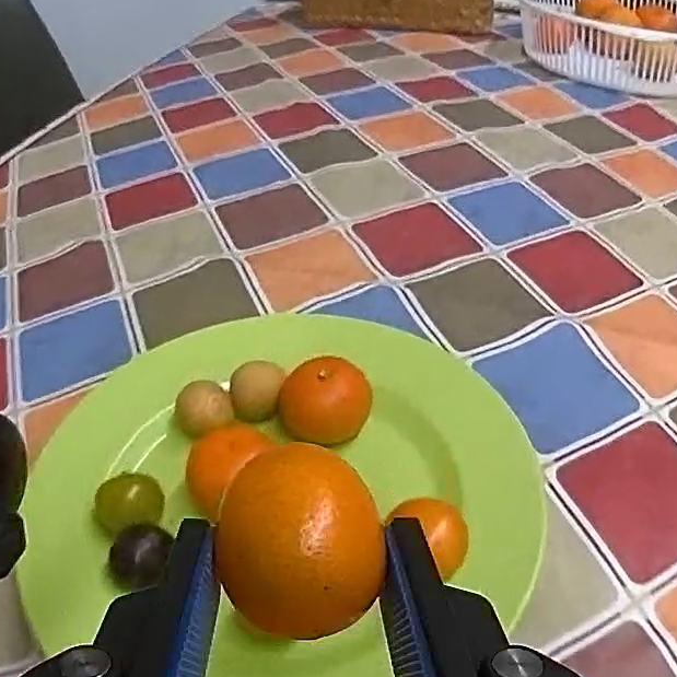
- Suppose someone at the camera is told the green fruit at pixel (130, 498) is leftward of the orange at pixel (301, 538). Were they told the truth?
= yes
- Splitting the image with a vertical line between the orange at pixel (301, 538) and the green fruit at pixel (130, 498), is the green fruit at pixel (130, 498) in the left or right part?
= left
- To bring the camera into contact with one of the orange at pixel (301, 538) or the green fruit at pixel (130, 498), which needs less travel?
= the orange
